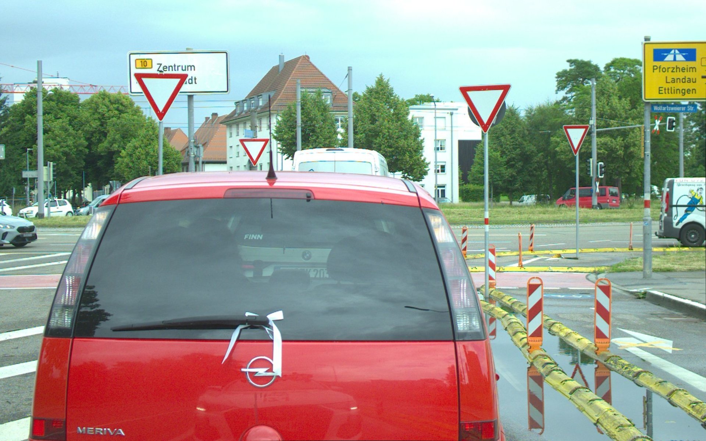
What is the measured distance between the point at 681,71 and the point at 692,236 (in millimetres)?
12487

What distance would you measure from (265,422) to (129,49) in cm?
1974

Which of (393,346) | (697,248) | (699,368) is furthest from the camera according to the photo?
(697,248)

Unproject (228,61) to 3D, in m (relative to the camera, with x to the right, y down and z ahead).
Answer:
(-2.25, -2.82, 23.22)

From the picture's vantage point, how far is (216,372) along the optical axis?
3919 millimetres

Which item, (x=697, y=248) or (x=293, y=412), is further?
(x=697, y=248)

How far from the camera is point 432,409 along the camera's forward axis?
13.0ft

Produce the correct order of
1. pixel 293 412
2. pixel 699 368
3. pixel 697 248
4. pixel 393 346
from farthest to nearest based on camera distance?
pixel 697 248 → pixel 699 368 → pixel 393 346 → pixel 293 412

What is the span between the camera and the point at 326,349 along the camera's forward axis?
396 cm

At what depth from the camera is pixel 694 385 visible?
34.7 ft

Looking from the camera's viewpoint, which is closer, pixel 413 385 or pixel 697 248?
pixel 413 385

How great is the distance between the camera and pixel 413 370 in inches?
156

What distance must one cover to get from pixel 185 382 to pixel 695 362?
30.3ft

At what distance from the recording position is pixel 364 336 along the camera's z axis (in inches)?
155

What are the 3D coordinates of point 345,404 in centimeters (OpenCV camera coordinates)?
(-2, 59, 393)

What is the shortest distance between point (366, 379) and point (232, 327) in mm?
450

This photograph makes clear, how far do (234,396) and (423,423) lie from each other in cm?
60

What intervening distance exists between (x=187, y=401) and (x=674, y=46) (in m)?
20.7

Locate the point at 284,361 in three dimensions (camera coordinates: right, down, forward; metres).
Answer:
(-0.21, 0.45, 3.96)

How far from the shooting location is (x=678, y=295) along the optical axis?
1879cm

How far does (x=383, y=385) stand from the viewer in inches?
156

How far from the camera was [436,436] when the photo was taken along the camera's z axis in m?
3.96

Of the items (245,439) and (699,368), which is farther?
(699,368)
